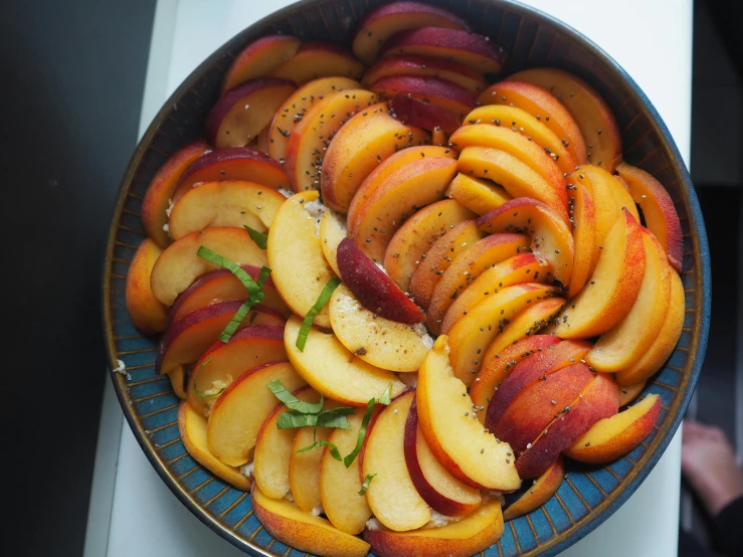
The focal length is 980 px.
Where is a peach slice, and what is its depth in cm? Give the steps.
Pixel: (458, 427)
Opposite edges: (424, 361), (497, 490)
Size in pixels = sqrt((497 - 424)^2 + (490 - 361)^2) = 148 px
Real size: about 5.9 cm
Distance from the camera = focal length * real size / size in pixels = 980 * 5.9 / 148 = 39.1 cm
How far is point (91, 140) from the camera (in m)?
0.454
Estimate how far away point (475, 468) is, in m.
0.390
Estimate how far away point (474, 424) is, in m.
0.398
